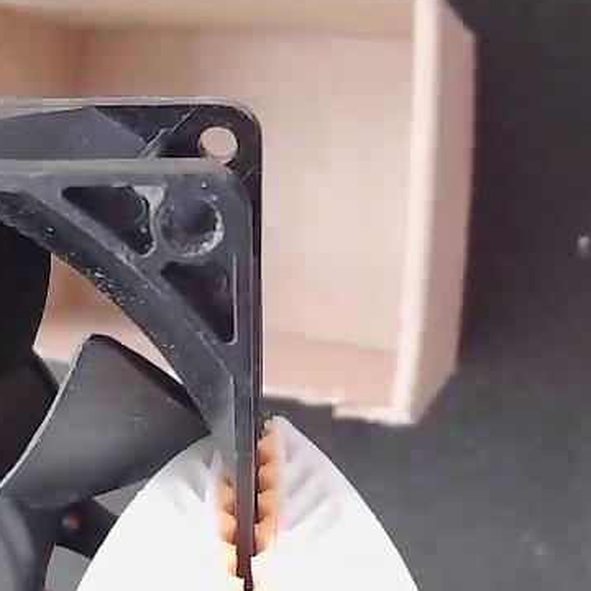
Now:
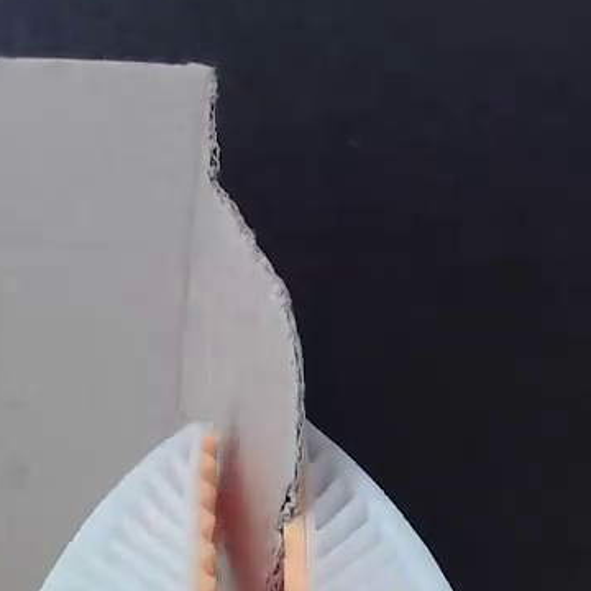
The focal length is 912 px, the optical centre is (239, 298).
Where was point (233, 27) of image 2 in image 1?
out of view
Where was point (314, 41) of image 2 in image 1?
out of view
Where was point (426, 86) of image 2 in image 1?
out of view
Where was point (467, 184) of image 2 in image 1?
out of view
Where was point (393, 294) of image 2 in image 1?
out of view
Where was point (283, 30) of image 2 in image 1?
out of view
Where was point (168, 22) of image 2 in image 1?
out of view
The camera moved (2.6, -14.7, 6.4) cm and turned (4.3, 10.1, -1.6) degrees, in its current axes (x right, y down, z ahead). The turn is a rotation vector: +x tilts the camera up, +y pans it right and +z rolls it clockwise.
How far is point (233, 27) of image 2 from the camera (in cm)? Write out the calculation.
Match in image 1: out of view, so can't triangulate
Estimated depth ≈ 27.0 cm
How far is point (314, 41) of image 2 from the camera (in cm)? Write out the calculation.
Match in image 1: out of view, so can't triangulate
Estimated depth ≈ 26.5 cm
